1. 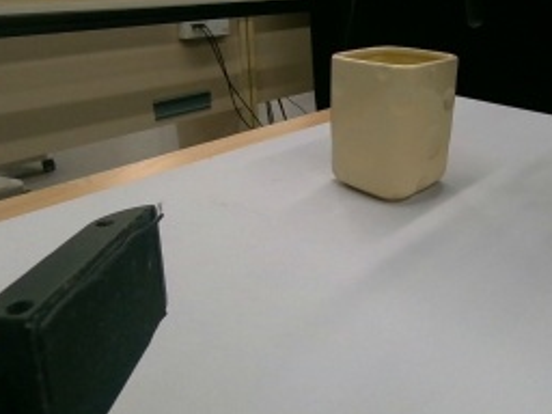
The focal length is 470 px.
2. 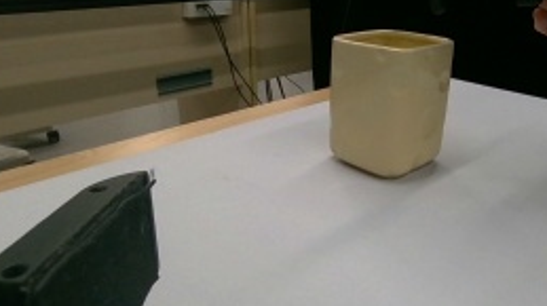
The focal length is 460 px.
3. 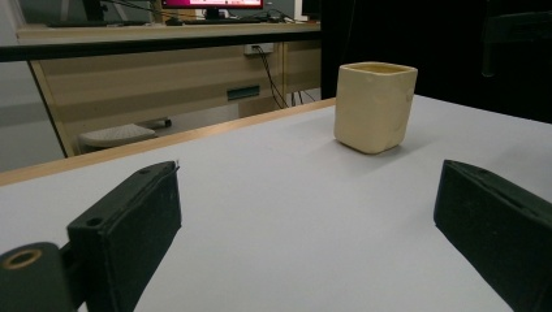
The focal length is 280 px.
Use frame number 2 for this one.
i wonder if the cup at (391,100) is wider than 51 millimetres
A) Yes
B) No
A
